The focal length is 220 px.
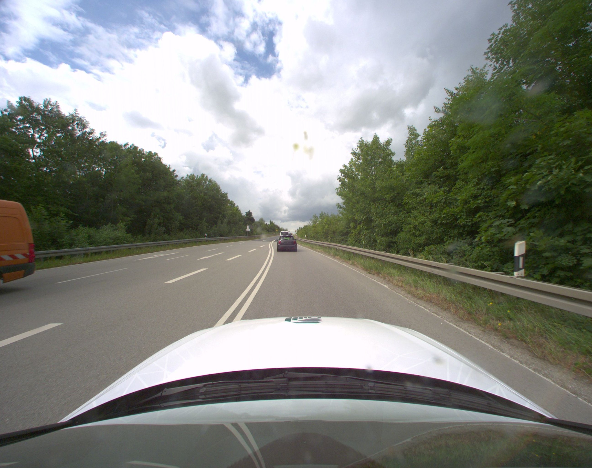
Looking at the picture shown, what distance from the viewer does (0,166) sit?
13.4 m

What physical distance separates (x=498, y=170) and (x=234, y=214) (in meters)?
62.5

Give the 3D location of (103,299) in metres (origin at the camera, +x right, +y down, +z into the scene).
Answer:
(-4.79, 1.62, 5.39)

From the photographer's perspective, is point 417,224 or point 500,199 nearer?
point 500,199

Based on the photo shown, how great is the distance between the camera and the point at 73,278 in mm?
8284

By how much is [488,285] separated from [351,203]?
1420 centimetres

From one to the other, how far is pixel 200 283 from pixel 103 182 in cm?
3006

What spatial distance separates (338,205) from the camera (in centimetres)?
1900

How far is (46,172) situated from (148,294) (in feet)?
71.4

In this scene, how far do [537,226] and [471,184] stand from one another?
7.66 ft

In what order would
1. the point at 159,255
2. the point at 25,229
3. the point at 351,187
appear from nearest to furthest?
the point at 25,229
the point at 351,187
the point at 159,255

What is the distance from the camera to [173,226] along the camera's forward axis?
29246 mm

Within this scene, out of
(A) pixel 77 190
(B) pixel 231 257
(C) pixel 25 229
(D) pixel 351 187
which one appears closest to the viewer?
(C) pixel 25 229

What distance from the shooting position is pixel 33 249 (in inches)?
263

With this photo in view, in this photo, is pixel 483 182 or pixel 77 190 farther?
pixel 77 190

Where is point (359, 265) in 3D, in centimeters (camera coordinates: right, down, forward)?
(266, 145, 995)

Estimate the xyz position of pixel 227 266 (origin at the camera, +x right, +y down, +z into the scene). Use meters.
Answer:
(-3.44, 1.58, 10.47)

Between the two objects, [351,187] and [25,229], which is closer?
[25,229]

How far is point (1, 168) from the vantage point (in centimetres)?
1358

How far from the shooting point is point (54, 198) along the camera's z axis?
58.1ft

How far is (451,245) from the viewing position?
7.81 meters

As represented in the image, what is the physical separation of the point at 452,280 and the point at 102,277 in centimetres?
1153

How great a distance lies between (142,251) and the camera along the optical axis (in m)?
17.1
